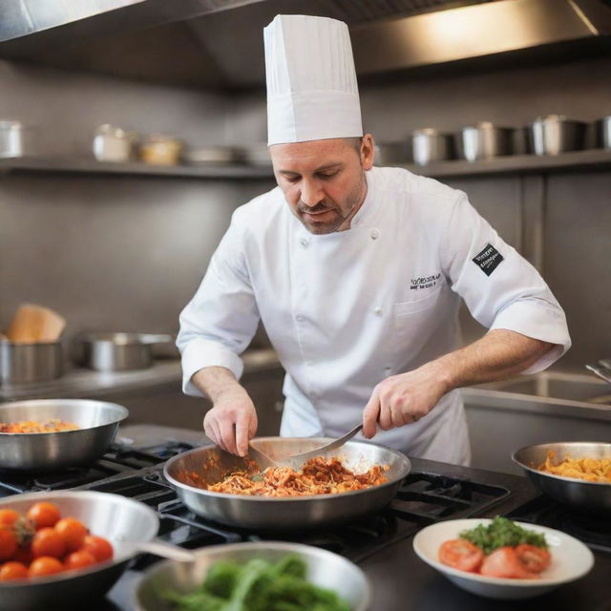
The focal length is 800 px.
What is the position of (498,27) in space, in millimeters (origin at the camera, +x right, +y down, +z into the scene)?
(805, -1158, 3311)

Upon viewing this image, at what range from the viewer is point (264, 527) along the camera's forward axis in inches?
51.4

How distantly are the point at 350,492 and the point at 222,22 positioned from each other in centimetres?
316

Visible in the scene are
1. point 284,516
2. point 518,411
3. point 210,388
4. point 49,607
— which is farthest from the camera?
point 518,411

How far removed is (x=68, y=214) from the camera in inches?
150

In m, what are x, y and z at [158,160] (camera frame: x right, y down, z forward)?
(-0.72, -0.71, 3.91)

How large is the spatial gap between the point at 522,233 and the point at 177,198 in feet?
6.04

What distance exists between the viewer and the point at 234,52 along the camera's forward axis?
417 cm

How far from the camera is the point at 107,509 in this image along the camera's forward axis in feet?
4.09

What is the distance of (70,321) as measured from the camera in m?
3.85

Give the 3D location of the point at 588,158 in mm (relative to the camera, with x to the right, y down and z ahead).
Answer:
(1118, -582, 3141)

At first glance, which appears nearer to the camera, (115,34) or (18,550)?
(18,550)

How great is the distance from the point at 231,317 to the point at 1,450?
2.58ft

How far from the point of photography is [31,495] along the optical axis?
4.12ft

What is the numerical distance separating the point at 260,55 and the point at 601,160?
1.84 metres

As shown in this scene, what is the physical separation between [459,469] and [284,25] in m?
1.13

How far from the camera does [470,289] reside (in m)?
2.06

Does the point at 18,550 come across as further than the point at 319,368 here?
No

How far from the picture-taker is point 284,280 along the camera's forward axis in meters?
2.23

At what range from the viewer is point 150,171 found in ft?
12.5

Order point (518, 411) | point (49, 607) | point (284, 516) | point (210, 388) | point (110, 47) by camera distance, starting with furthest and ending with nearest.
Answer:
point (110, 47) > point (518, 411) > point (210, 388) > point (284, 516) > point (49, 607)

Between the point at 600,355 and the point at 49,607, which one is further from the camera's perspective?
the point at 600,355

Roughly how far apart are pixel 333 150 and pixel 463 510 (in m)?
0.88
